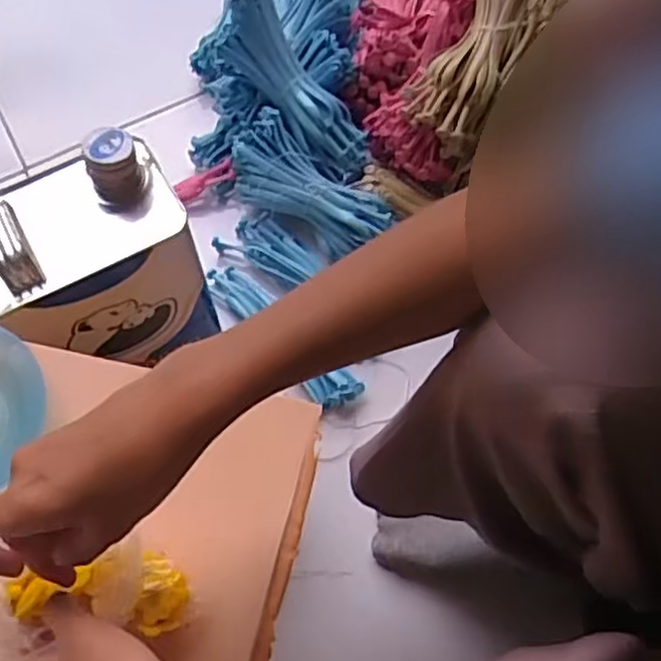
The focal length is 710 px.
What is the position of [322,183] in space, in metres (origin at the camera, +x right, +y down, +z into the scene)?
(-0.008, -0.152, 0.741)

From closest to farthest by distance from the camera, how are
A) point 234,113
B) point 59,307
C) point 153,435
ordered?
1. point 153,435
2. point 59,307
3. point 234,113

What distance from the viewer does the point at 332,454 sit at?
2.243 feet

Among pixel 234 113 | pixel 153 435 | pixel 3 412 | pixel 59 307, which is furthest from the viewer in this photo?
pixel 234 113

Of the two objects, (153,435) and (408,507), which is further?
(408,507)

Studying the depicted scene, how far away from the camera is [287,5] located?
827mm

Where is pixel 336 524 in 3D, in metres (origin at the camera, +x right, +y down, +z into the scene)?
(0.005, 0.186, 0.679)

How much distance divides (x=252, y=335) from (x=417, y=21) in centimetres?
59.4

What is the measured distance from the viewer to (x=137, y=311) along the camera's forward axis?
1.873 feet

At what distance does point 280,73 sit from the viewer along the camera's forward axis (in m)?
0.757

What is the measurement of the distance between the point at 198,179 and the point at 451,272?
51.4 cm

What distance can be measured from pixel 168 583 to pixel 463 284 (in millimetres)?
223

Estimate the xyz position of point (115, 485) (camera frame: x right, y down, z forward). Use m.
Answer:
(-0.092, 0.066, 0.300)

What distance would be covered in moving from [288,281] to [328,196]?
0.320 ft

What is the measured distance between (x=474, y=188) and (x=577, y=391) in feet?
0.358

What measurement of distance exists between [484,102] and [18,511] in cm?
57.8

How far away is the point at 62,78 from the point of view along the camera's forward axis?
1311 millimetres

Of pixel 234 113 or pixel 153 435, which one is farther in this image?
pixel 234 113

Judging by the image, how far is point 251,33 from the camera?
744mm

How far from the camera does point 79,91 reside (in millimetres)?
1356

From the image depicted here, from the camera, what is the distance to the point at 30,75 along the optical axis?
1283 millimetres

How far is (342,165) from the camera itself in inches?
30.15

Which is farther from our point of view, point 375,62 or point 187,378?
point 375,62
